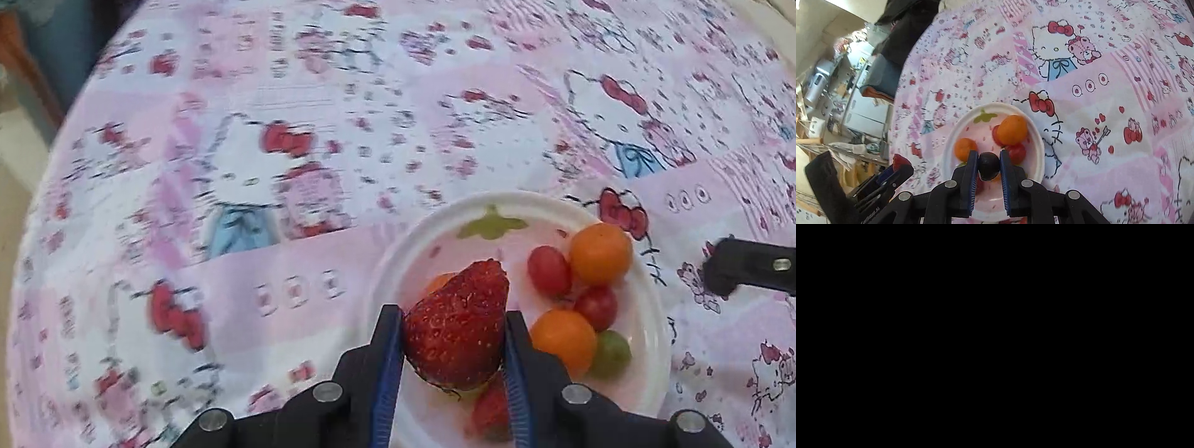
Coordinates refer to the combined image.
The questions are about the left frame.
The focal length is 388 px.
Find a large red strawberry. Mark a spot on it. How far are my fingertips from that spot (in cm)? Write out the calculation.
Where the fingertips would meet: pixel (449, 324), depth ≈ 13.1 cm
Large red strawberry: pixel (457, 323), depth ≈ 10.3 cm
Forward = object depth - fingertip depth = 10.3 - 13.1 = -2.8 cm
Right of the fingertips ≈ 0.2 cm
Down from the fingertips ≈ -0.8 cm
Total distance = √(forward² + right² + down²) = √((-2.8)² + 0.2² + (-0.8)²) = 2.9 cm
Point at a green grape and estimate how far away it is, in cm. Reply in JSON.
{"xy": [613, 353], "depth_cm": 21.4}
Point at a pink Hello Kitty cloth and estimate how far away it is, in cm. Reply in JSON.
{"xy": [386, 102], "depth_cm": 31.7}
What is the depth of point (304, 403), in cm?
7.2
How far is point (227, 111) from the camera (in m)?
0.276
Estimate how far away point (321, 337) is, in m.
0.211
